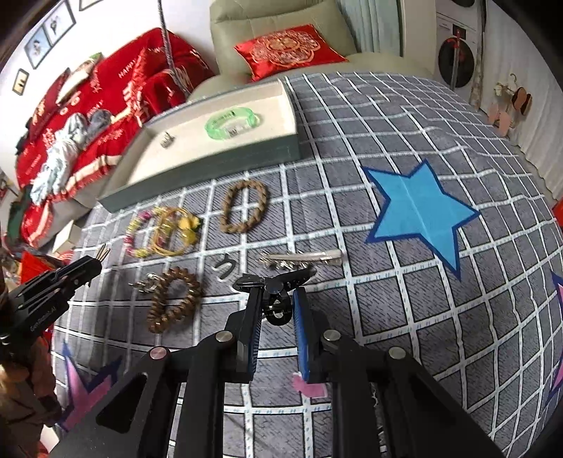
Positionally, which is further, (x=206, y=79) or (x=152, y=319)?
(x=206, y=79)

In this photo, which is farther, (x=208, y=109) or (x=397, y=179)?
(x=208, y=109)

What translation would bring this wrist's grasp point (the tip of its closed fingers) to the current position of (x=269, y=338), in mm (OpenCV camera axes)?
(-6, 30, 8)

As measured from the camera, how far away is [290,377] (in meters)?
0.121

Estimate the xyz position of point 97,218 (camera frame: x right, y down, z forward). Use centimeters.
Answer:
(-29.2, -3.7, 26.5)

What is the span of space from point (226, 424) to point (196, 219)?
179 millimetres

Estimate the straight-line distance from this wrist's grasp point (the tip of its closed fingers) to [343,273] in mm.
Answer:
54

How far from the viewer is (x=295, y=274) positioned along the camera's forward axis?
0.422ft

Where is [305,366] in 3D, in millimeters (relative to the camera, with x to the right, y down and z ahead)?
(10, 43, 65)

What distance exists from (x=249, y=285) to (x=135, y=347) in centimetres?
13.2

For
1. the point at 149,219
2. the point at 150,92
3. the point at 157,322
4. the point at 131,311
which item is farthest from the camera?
the point at 150,92

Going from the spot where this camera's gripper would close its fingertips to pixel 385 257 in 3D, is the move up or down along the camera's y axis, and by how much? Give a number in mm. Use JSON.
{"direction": "up", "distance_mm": 24}

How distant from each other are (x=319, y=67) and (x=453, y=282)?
84.9cm

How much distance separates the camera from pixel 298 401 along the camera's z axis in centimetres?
11.1

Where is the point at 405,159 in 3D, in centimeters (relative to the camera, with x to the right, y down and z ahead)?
(14.2, -8.9, 19.4)

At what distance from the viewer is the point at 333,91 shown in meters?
0.306

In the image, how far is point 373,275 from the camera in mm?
144

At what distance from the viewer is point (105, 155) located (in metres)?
0.798

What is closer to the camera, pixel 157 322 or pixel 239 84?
pixel 157 322

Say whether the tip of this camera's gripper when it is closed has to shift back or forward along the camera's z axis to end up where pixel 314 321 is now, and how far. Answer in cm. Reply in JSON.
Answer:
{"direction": "back", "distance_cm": 4.4}

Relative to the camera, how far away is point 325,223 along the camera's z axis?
6.82 inches

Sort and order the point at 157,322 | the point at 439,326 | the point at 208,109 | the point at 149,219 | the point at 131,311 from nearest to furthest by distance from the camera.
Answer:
the point at 439,326
the point at 157,322
the point at 131,311
the point at 149,219
the point at 208,109

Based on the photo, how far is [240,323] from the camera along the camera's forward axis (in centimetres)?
8.5

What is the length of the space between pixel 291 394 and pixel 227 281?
0.097 m

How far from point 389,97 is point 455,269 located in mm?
307

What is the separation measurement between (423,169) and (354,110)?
144 mm

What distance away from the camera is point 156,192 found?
23.7cm
